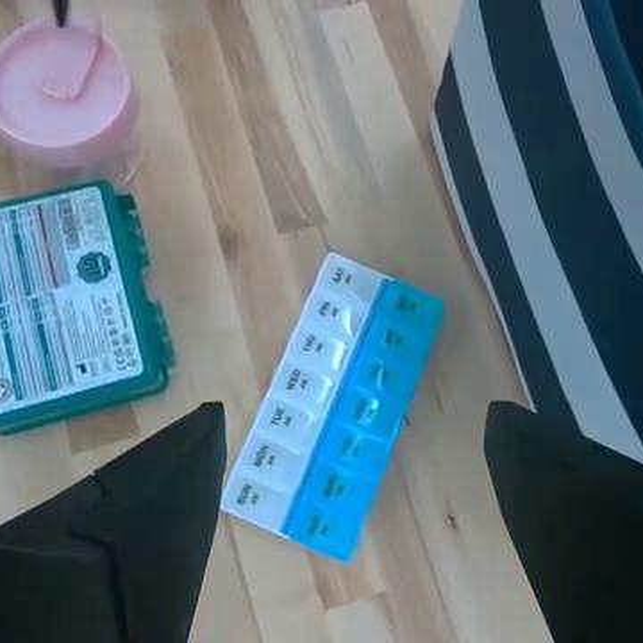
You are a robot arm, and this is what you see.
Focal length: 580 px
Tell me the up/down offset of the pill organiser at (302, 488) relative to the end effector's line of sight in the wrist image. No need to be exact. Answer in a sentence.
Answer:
In the end effector's frame, the pill organiser at (302, 488)'s up/down displacement from the approach line is 7 inches down.
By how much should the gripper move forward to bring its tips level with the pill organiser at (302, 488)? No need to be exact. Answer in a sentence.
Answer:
The axial distance from the jaws to the pill organiser at (302, 488) is 8 inches.
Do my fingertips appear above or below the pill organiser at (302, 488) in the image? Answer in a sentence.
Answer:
In the image, the fingertips are above the pill organiser at (302, 488).
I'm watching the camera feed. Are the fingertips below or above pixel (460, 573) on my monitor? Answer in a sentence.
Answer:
In the picture, the fingertips are above pixel (460, 573).
